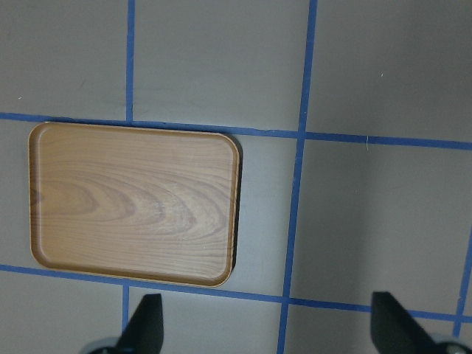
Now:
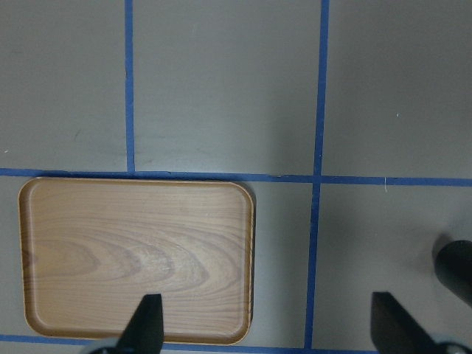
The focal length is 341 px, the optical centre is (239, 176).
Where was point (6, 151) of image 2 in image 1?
[19, 98]
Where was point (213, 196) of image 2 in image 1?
[203, 147]
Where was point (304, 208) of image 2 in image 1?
[288, 162]
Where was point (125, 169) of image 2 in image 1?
[124, 118]
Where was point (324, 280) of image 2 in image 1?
[304, 232]
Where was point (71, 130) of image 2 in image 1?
[77, 80]
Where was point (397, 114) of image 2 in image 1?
[382, 74]
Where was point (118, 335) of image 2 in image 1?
[112, 272]
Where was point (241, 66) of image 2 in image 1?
[234, 23]
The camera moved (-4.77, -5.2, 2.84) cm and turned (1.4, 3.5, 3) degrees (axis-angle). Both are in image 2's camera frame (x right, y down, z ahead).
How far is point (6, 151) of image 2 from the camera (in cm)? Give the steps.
Match in image 1: (19, 98)
Lens distortion: small
Corrected for the turn = (19, 98) rotated by (-1.4, -3.5, -3) degrees = (-14, 116)
Shift in y = 116 - 151 = -35 px
Pixels from centre = 116 - 176 = -60 px
Depth = (focal length * move down - pixels from centre * move ahead) / shift = (341 * (-5.2) - (-60) * 2.84) / (-35) = (-1773.2 - (-170.4)) / (-35) = -1602.8 / (-35) = 45.8 cm
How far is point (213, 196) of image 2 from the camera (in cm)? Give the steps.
Match in image 1: (203, 147)
Lens distortion: small
Corrected for the turn = (203, 147) rotated by (-1.4, -3.5, -3) degrees = (181, 158)
Shift in y = 158 - 196 = -38 px
Pixels from centre = 158 - 176 = -18 px
Depth = (focal length * move down - pixels from centre * move ahead) / shift = (341 * (-5.2) - (-18) * 2.84) / (-38) = (-1773.2 - (-51.12)) / (-38) = -1722.08 / (-38) = 45.3 cm
